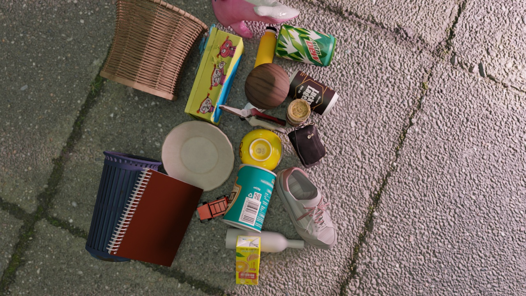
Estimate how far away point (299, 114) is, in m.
0.921
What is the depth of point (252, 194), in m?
0.879
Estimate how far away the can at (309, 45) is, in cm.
96.8
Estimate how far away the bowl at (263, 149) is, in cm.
96.6
